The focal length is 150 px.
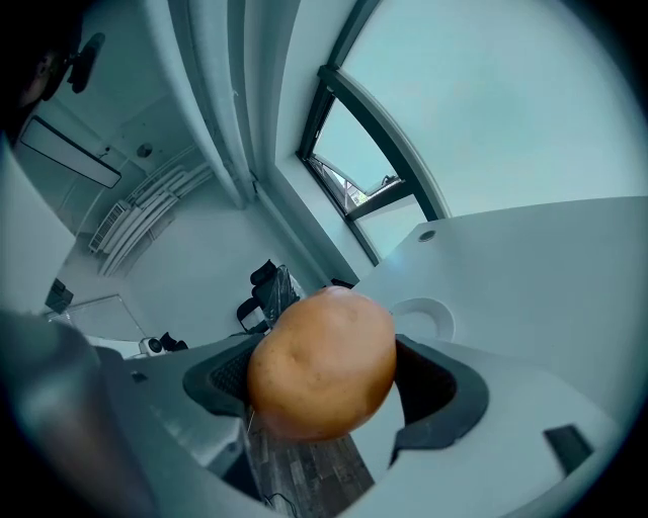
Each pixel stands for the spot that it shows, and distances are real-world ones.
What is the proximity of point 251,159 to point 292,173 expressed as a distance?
56.7 centimetres

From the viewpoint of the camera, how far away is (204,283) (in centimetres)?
204.3

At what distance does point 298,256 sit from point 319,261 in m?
0.398

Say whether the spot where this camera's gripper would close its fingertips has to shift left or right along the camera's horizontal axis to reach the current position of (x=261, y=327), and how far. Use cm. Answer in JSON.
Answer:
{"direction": "left", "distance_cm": 85.9}

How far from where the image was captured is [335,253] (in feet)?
5.850

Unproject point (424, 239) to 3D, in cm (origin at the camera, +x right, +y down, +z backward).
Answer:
(33.6, -6.3, -46.4)

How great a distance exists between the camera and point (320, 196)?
154.1 centimetres

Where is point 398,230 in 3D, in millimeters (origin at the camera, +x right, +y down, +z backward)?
(610, -232, -1201)

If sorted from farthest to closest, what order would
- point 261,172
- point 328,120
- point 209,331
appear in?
point 209,331
point 261,172
point 328,120

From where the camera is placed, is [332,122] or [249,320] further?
[249,320]

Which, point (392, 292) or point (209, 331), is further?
point (209, 331)

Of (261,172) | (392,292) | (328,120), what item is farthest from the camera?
(261,172)

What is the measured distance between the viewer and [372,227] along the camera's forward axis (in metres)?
1.483

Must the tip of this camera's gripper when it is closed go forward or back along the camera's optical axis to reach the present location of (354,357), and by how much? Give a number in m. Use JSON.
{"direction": "back", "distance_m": 0.047}

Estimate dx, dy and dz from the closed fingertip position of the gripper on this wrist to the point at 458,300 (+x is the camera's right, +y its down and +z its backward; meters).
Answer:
(0.243, 0.024, -0.111)

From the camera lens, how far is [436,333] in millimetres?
195

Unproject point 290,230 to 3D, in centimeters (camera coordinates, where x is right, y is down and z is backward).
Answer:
(-48.6, -38.0, -204.7)

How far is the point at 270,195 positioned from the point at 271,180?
245 millimetres

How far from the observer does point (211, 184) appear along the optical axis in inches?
81.35

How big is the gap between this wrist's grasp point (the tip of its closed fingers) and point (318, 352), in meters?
0.049

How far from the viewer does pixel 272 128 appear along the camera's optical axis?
0.960 m

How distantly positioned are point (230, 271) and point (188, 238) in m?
0.910

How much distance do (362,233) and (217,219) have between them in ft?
7.317

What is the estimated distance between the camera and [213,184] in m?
2.077

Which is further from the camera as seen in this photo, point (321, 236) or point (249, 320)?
point (249, 320)

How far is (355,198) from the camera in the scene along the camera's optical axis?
163.8 cm

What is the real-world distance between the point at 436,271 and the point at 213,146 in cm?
153.5
